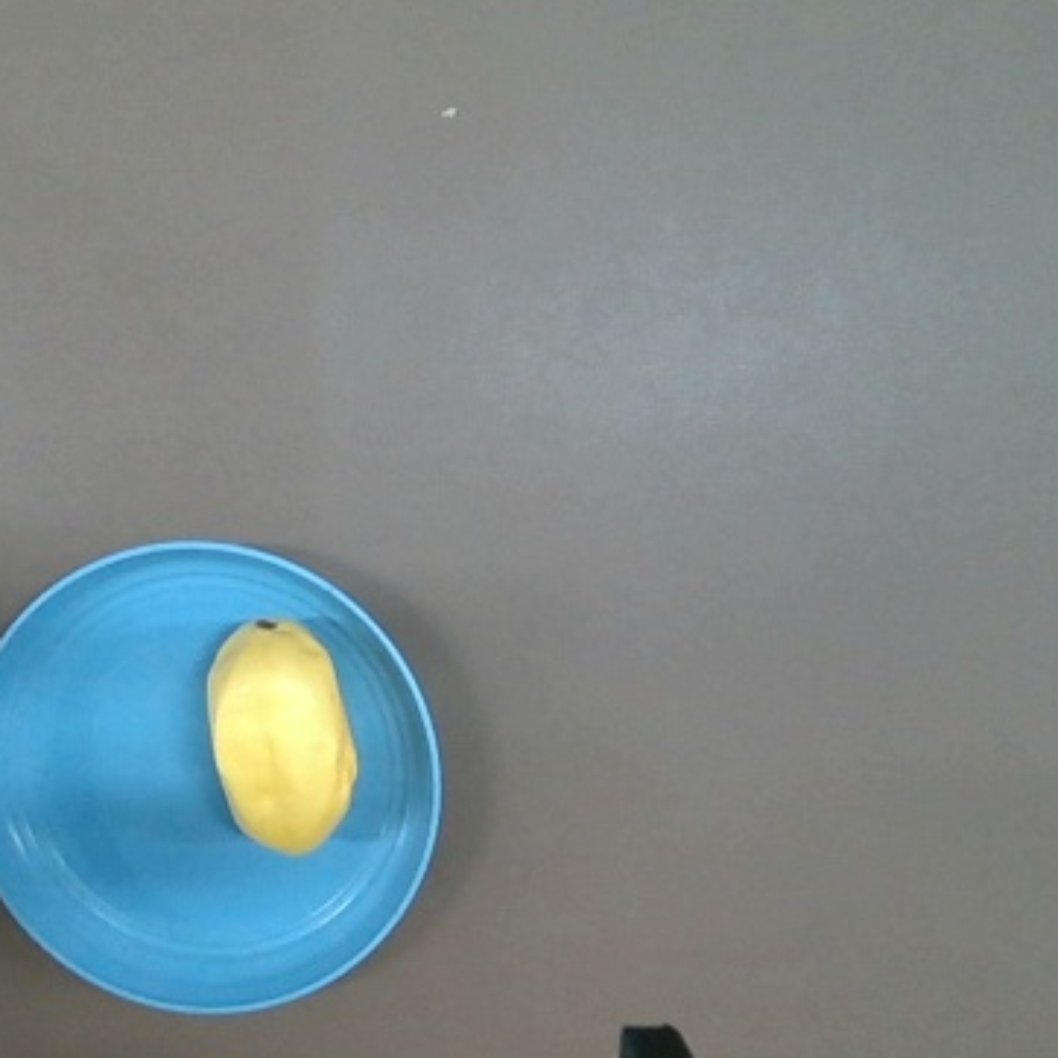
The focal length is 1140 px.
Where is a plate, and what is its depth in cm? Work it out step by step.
Position in the image: (112, 849)
Endpoints: (30, 606), (373, 949)
Size in the image = sqrt((373 - 30)^2 + (949 - 606)^2) = 485 px
Real size: about 19.7 cm
Depth = focal length * real size / size in the image = 1140 * 19.7 / 485 = 46.3 cm
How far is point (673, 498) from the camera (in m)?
0.45
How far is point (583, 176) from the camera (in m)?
0.43
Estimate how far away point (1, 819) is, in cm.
47.5
